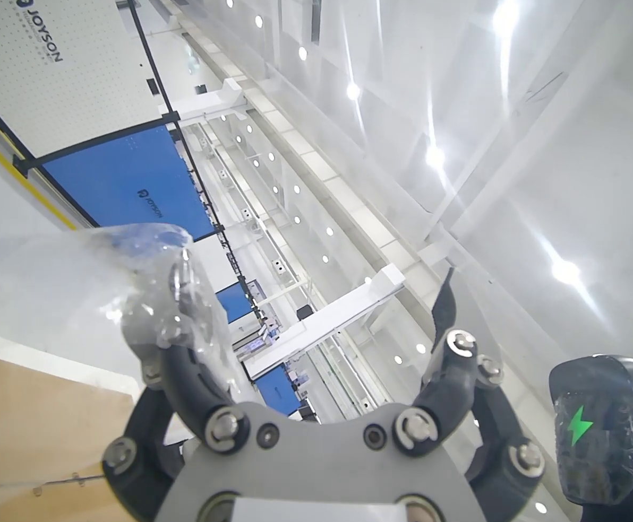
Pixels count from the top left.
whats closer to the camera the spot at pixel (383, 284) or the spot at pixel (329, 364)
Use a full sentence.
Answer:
For the spot at pixel (383, 284) versus the spot at pixel (329, 364), closer to the camera is the spot at pixel (383, 284).
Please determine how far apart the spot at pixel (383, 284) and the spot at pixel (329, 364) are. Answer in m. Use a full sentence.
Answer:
The segment joining the spot at pixel (383, 284) and the spot at pixel (329, 364) has a length of 3.03 metres.
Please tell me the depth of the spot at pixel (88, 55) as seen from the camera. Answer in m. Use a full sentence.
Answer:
The spot at pixel (88, 55) appears at a camera distance of 1.40 metres.
